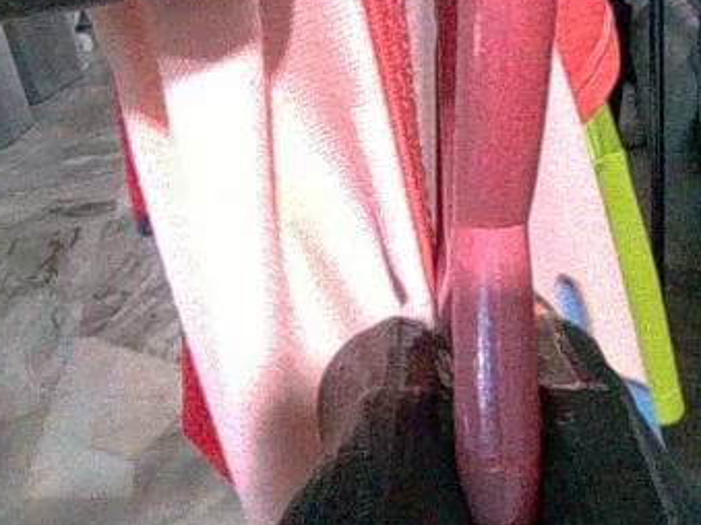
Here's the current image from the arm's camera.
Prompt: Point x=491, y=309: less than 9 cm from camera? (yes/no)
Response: Yes

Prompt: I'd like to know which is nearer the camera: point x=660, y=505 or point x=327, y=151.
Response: point x=660, y=505

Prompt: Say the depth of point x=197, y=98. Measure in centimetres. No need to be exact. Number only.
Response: 10

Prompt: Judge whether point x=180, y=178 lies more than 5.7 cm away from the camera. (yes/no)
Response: Yes

